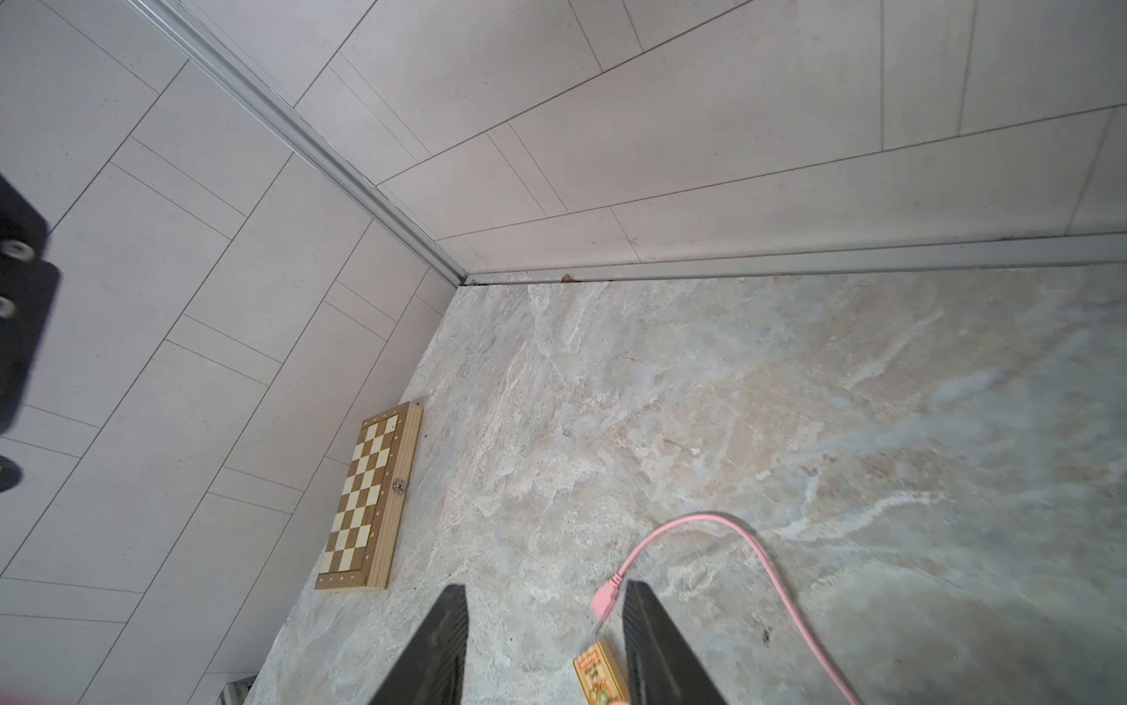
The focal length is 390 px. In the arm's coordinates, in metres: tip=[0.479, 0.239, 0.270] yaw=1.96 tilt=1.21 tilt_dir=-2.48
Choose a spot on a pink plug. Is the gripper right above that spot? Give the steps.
Pink plug: at (607, 594)
Going straight down, the gripper lands at: (758, 665)
Gap right in the picture: about -0.099 m
Gap up in the picture: about 0.049 m
Picture right, in the arm's axes = (cos(yaw), sin(yaw)) = (cos(1.96), sin(1.96)) = (-0.379, 0.925)
Picture up, in the arm's axes = (-sin(yaw), cos(yaw)) = (-0.925, -0.379)
Move = gap right * picture right + gap up * picture up = -0.099 * (-0.379, 0.925) + 0.049 * (-0.925, -0.379) = (-0.008, -0.110) m
Goal = tip + move = (0.479, 0.239) + (-0.008, -0.110) = (0.471, 0.129) m
Length of the move = sqrt((-0.008)^2 + (-0.110)^2) = 0.110 m
Lined up (within 0.02 m)? 0.110 >= 0.02, so no
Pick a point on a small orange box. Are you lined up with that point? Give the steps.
Small orange box: at (600, 677)
Going straight down, the gripper lands at: (758, 665)
Gap right in the picture: about -0.109 m
Gap up in the picture: about -0.003 m
Picture right, in the arm's axes = (cos(yaw), sin(yaw)) = (cos(1.96), sin(1.96)) = (-0.379, 0.925)
Picture up, in the arm's axes = (-sin(yaw), cos(yaw)) = (-0.925, -0.379)
Move = gap right * picture right + gap up * picture up = -0.109 * (-0.379, 0.925) + (-0.003) * (-0.925, -0.379) = (0.044, -0.100) m
Goal = tip + move = (0.479, 0.239) + (0.044, -0.100) = (0.523, 0.139) m
Length of the move = sqrt(0.044^2 + (-0.100)^2) = 0.109 m
Lined up (within 0.02 m)? 0.109 >= 0.02, so no
